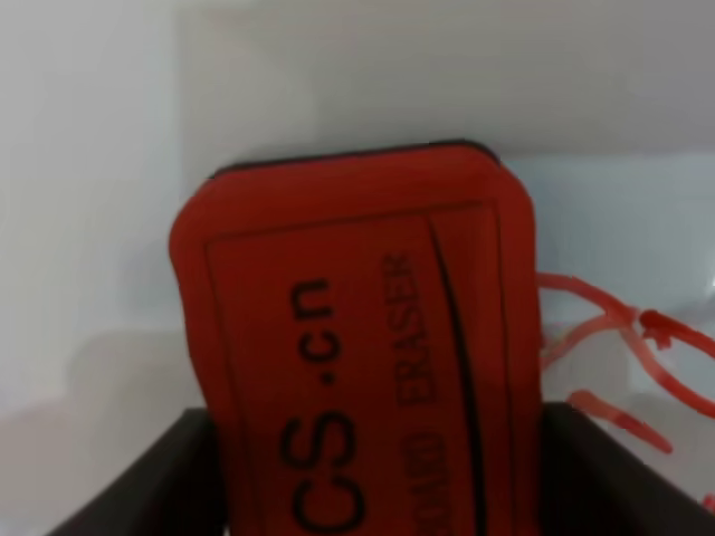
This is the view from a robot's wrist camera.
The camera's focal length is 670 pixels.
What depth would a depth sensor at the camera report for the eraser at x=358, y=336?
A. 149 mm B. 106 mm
B

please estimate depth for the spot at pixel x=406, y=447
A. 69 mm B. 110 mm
B

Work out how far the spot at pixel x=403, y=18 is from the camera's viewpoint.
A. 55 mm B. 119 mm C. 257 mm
B

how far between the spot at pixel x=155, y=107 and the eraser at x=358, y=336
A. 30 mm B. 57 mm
B

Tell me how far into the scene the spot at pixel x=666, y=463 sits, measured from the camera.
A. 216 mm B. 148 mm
B

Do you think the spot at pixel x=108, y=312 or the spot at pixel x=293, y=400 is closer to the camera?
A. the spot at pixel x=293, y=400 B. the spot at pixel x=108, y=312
A

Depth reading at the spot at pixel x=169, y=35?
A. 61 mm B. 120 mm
B

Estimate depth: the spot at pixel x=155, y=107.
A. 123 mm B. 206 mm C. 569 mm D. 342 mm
A

